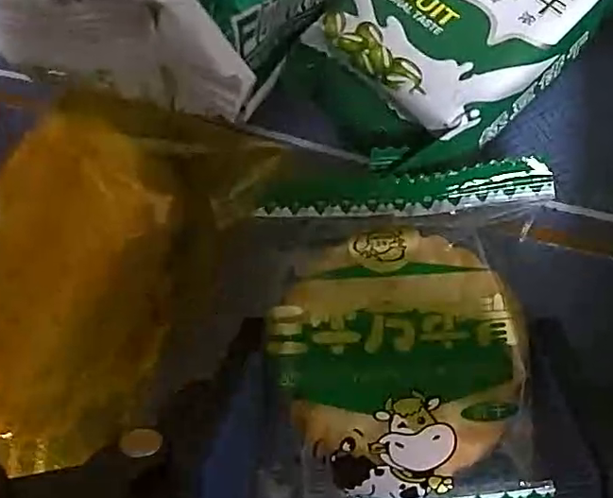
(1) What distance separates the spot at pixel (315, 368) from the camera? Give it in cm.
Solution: It's 10.7 centimetres away.
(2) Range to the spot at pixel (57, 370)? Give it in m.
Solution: 0.105 metres, roughly.
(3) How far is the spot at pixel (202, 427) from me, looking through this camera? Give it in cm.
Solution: Somewhere near 8.8 centimetres.
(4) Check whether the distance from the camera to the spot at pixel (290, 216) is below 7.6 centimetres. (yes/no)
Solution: no
